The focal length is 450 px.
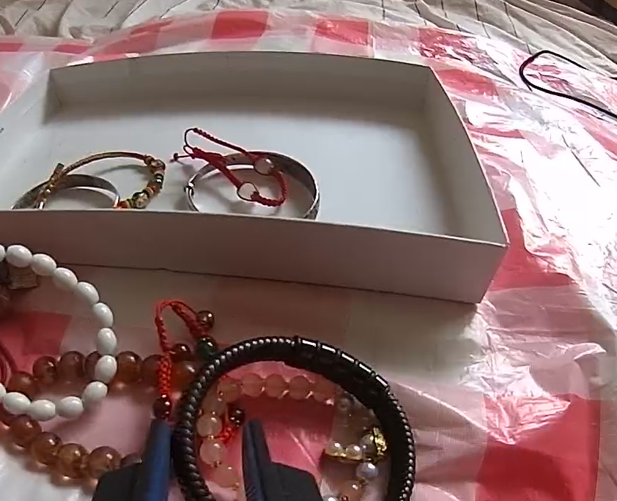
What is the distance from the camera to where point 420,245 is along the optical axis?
16.9 centimetres

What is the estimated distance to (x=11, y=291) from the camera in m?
0.176

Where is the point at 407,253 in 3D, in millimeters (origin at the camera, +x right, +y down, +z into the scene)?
(38, 0, 173)

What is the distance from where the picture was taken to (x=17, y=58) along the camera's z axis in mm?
339

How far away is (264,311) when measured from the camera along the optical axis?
0.178 metres

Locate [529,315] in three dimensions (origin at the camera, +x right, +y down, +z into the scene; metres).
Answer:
(0.099, 0.024, 0.181)

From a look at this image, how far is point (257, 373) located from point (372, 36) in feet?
1.368

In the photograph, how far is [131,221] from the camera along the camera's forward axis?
17.0cm

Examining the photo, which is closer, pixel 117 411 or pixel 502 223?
pixel 117 411

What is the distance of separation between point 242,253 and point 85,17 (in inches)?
24.50

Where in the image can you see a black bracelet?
(299,427)

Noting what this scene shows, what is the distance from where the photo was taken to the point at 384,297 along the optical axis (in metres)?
0.188

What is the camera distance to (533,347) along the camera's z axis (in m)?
0.170

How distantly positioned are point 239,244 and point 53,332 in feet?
0.281

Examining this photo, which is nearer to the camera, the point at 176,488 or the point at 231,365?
the point at 176,488

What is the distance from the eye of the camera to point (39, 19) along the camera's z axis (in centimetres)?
55.5

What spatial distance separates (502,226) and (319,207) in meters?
0.089

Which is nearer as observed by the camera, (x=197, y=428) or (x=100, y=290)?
(x=197, y=428)
